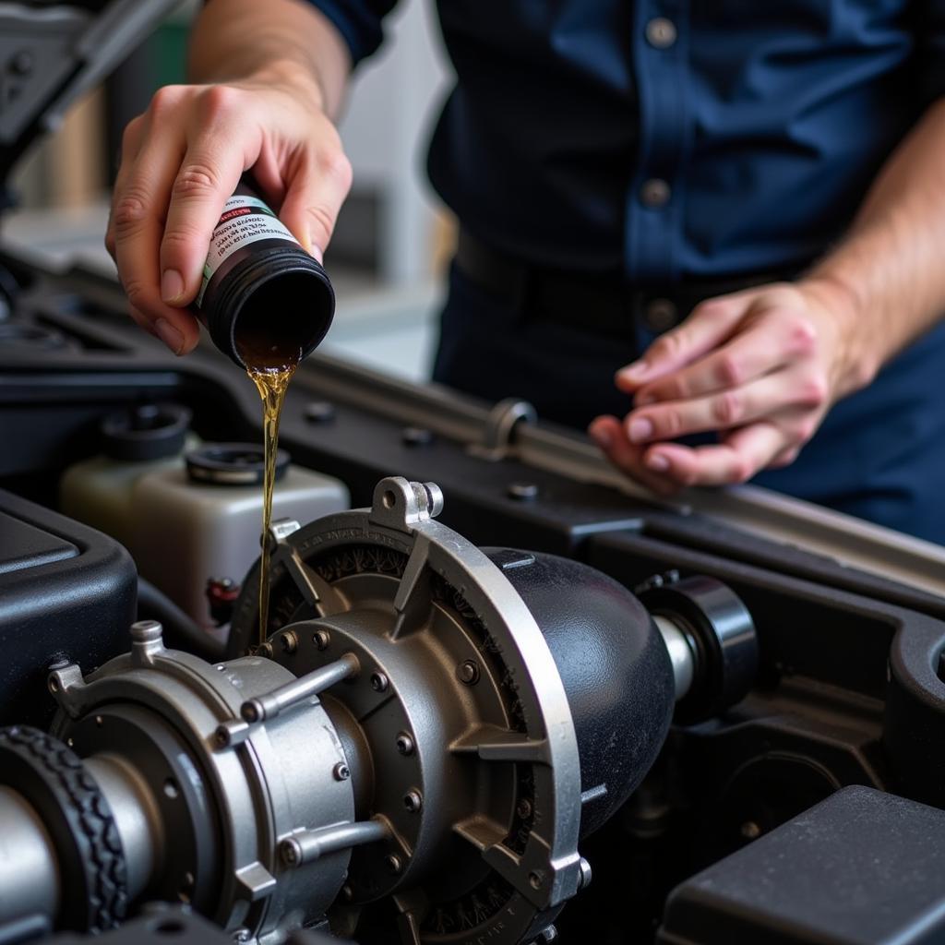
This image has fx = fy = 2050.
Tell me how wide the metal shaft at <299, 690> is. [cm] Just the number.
1.3
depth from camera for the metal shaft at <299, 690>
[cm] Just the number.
111.6
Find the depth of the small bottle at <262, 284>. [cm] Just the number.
122.3
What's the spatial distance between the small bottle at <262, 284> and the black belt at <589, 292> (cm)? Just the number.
75.8
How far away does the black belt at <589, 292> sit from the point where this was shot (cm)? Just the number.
194.1
